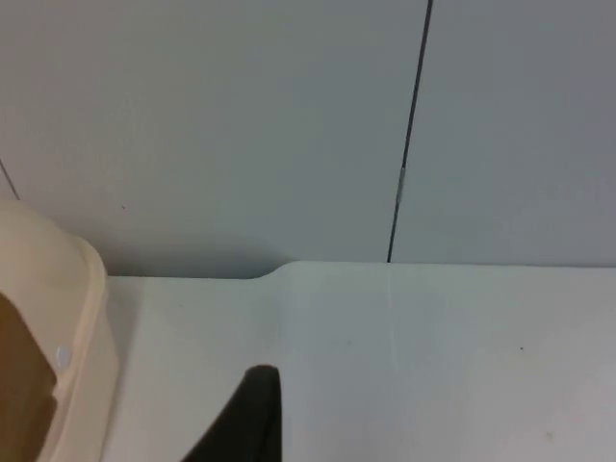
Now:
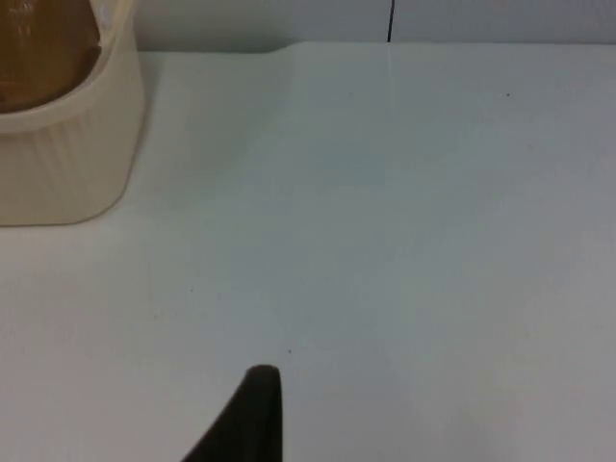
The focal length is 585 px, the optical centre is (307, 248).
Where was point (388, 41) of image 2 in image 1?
[388, 262]
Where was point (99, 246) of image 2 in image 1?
out of view
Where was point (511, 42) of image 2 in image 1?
[523, 265]
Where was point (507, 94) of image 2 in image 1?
[520, 348]
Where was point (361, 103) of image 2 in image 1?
[358, 357]
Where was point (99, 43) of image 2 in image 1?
[55, 389]
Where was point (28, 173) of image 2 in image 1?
out of view
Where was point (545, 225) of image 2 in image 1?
out of view
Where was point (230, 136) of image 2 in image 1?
[211, 410]
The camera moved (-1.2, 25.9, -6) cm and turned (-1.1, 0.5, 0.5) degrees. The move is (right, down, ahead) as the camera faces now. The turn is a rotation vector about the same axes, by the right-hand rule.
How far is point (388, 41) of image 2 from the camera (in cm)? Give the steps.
Same point in image 1: (388, 262)
Lens distortion: small
Corrected for the turn = (388, 262) rotated by (1.1, -0.5, -0.5) degrees = (383, 250)
Shift in y = 250 - 41 = 209 px
Pixels from centre = 250 - 248 = 2 px
Depth = (focal length * move down - pixels from centre * move ahead) / shift = (585 * 25.9 - 2 * (-6)) / 209 = (15151.5 - (-12)) / 209 = 15163.5 / 209 = 72.6 cm
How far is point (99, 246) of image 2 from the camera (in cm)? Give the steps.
Same point in image 1: out of view, so can't triangulate
Depth: about 51.1 cm
